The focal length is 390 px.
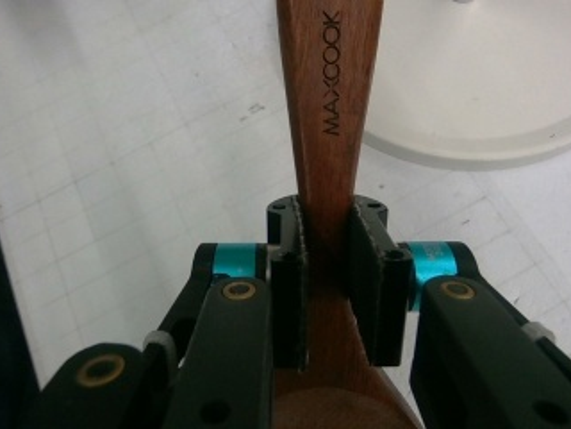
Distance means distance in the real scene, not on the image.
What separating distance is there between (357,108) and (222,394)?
0.201ft

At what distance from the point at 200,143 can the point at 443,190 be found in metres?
0.134

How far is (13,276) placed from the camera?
0.683 feet

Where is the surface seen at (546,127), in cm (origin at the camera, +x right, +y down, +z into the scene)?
(13.0, -4.3, 19.2)

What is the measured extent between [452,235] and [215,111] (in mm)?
146

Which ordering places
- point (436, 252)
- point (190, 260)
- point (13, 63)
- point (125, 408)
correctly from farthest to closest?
point (13, 63) > point (190, 260) > point (436, 252) > point (125, 408)

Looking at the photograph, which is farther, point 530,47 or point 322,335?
point 530,47

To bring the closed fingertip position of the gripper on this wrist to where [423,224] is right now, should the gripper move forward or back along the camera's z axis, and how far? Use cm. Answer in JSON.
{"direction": "forward", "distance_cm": 8.3}

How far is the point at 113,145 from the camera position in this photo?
0.739ft

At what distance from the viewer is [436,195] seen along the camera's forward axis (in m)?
0.198

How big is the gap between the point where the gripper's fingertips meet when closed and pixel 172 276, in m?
0.113

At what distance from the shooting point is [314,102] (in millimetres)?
81

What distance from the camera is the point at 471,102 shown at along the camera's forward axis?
0.200 meters

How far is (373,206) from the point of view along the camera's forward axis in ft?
0.314

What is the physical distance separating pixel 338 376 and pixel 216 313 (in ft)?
0.155

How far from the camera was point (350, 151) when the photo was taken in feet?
0.284

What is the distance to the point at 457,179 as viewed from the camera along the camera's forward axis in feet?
0.655

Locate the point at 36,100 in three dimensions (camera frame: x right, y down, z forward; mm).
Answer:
(-156, -71, 240)

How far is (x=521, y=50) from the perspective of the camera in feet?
0.672

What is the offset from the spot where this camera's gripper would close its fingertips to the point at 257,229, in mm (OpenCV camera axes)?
(-23, 1, 90)

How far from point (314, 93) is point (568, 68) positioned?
7.51 inches

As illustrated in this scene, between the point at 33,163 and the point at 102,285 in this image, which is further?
the point at 33,163

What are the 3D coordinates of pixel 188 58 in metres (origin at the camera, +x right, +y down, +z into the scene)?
(-0.060, -0.096, 0.237)

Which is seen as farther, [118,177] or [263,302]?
[118,177]

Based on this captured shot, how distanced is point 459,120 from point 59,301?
22.7cm

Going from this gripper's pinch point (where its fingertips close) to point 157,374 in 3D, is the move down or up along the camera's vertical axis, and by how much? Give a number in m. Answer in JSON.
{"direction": "down", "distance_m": 0.018}

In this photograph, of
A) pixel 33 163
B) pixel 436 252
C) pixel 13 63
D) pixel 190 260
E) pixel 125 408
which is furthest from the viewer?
pixel 13 63
